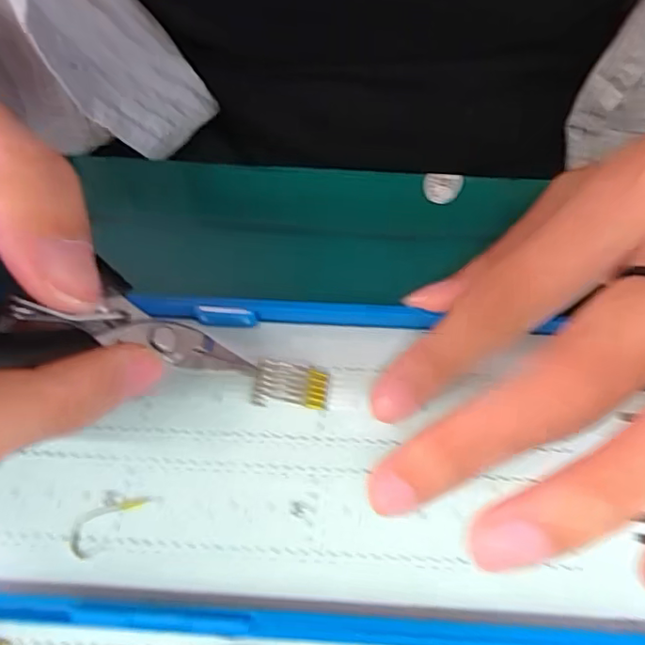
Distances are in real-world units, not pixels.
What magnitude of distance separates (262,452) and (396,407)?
0.04m

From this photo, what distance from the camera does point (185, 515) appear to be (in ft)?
0.49

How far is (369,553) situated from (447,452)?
4.5 centimetres

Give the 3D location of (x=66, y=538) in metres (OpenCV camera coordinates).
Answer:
(-0.066, 0.057, 0.150)

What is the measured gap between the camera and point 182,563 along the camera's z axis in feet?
0.47

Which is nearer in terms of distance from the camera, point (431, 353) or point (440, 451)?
point (440, 451)

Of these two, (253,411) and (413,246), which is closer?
(253,411)

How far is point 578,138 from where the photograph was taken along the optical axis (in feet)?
0.89

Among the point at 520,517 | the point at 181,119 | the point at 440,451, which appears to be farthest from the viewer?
the point at 181,119

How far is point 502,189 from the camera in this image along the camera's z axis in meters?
0.19

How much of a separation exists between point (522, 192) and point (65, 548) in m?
0.17

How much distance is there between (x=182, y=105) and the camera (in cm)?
28.1

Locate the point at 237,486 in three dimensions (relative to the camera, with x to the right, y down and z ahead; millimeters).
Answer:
(-22, 45, 152)

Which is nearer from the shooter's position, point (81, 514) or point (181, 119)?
point (81, 514)

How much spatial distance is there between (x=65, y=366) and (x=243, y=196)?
0.11 meters

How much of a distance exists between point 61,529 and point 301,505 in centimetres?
6.4

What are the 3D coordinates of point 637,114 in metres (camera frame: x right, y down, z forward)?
(0.144, -0.094, 0.246)

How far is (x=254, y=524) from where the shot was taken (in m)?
0.15

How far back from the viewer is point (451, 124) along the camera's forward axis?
27.0 centimetres

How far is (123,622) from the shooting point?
5.18 inches

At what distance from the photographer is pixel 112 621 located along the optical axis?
132 millimetres

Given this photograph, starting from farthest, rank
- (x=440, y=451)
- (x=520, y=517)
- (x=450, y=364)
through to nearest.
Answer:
(x=450, y=364) → (x=440, y=451) → (x=520, y=517)
